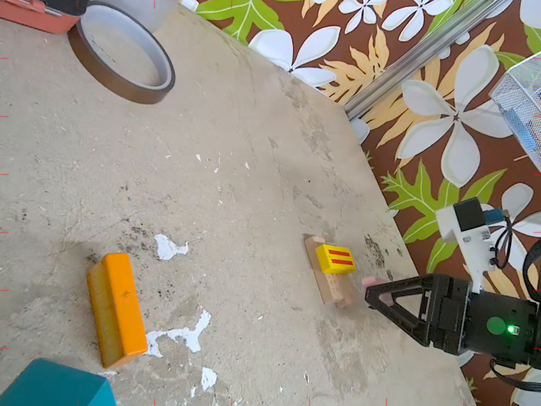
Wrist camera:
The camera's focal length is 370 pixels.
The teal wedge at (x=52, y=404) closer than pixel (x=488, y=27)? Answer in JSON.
{"answer": true}
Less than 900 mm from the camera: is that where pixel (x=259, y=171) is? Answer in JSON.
{"answer": true}
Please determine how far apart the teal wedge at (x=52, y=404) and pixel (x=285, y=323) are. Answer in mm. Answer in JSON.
{"answer_mm": 210}
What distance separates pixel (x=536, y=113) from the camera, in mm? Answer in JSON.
{"answer_mm": 545}
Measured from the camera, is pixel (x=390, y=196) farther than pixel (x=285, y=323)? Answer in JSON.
{"answer": true}
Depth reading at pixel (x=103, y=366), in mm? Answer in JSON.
{"answer_mm": 223}
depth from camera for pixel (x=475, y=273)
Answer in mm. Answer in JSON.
{"answer_mm": 354}
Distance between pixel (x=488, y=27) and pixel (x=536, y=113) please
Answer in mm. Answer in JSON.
{"answer_mm": 275}
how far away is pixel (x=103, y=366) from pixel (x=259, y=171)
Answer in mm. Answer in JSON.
{"answer_mm": 274}
